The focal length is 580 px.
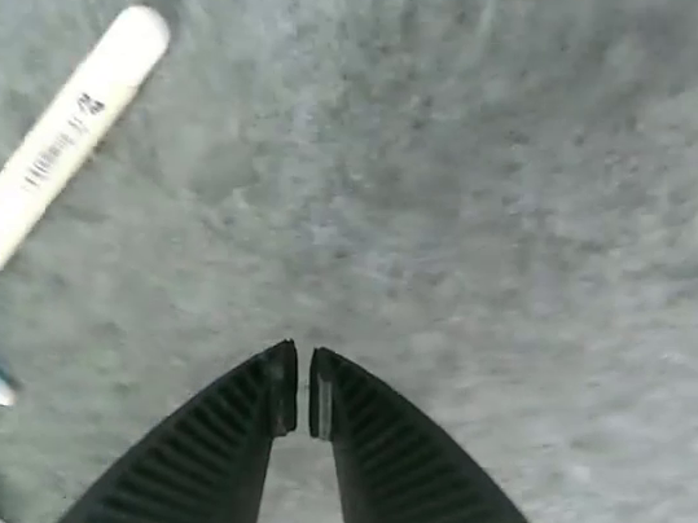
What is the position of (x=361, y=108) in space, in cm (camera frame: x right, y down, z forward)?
(0.3, -3.7, 14.2)

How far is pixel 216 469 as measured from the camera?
0.094 meters

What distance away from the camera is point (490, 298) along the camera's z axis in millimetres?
161

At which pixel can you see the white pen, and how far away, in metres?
[52,154], 0.144 metres

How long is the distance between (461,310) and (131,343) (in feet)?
0.309

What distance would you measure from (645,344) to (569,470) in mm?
47

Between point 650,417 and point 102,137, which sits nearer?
point 102,137

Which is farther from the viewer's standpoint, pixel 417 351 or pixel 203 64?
pixel 417 351

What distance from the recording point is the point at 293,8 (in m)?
0.135

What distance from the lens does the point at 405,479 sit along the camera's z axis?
93mm

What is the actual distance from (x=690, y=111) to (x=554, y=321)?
6.2cm

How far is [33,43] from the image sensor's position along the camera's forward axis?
139 mm

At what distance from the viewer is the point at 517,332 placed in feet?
0.540

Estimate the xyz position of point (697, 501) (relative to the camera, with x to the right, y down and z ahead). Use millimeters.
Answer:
(111, 77, 186)

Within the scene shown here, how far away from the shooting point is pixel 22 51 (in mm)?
139

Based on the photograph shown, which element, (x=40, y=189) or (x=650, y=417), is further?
(x=650, y=417)

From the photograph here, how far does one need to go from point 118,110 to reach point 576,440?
159 mm

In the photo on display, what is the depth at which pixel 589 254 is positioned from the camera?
15.6 cm
